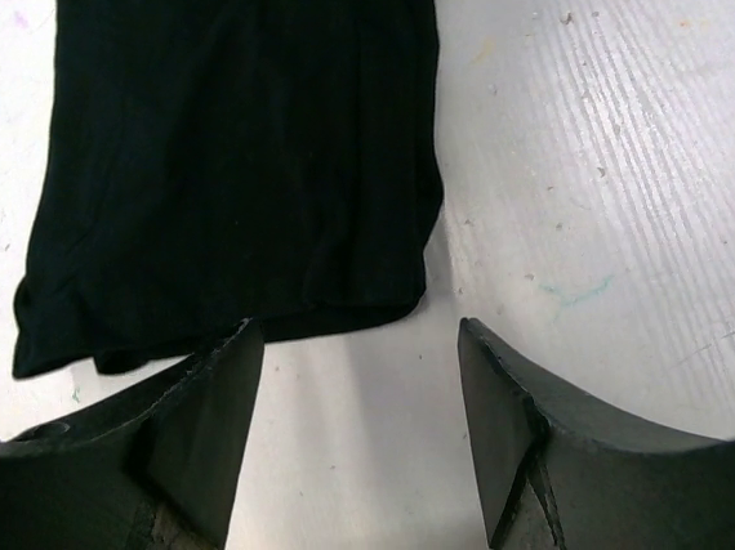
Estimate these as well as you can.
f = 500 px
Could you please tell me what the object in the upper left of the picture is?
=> A folded black cloth
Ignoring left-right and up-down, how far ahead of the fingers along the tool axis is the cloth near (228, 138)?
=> 0.089 m
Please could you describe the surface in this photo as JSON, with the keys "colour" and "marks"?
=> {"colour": "whitish", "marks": "small specks and faint coloured marks, including a green squiggle"}
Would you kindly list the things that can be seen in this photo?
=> Black fabric, two gripper fingers, a whitish surface
